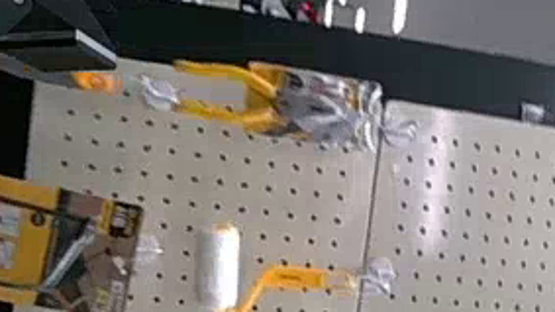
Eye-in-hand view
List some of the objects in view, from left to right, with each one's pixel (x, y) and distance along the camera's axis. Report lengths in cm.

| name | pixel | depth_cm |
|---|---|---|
| metal pegboard hook | [159, 95] | 47.5 |
| yellow packaged tool | [328, 110] | 42.8 |
| metal pegboard hook | [379, 273] | 52.9 |
| metal pegboard hook | [397, 130] | 51.6 |

